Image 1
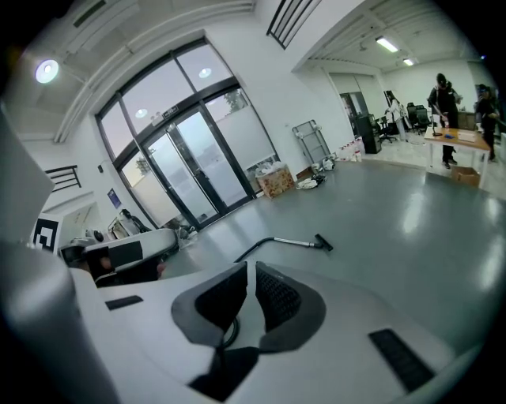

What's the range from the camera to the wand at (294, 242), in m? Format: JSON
{"answer_m": 1.16}
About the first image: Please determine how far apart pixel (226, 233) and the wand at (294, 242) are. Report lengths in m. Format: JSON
{"answer_m": 1.26}
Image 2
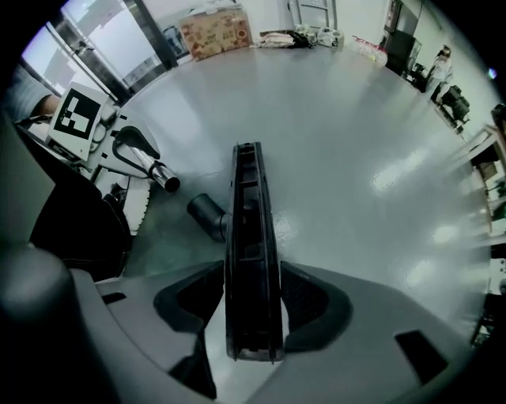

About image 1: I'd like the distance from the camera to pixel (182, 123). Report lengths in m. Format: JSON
{"answer_m": 2.03}
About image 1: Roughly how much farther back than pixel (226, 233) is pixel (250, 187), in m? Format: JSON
{"answer_m": 0.63}
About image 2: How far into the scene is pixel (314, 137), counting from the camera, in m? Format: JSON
{"answer_m": 0.22}
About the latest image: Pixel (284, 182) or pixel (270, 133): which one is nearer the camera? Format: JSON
{"answer": "pixel (284, 182)"}
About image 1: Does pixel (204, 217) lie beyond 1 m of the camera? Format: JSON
{"answer": true}
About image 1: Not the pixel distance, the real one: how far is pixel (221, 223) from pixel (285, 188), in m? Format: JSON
{"answer_m": 1.54}
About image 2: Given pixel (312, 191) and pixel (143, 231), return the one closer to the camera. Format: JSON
{"answer": "pixel (312, 191)"}
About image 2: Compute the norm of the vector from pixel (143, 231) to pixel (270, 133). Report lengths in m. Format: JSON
{"answer_m": 0.36}
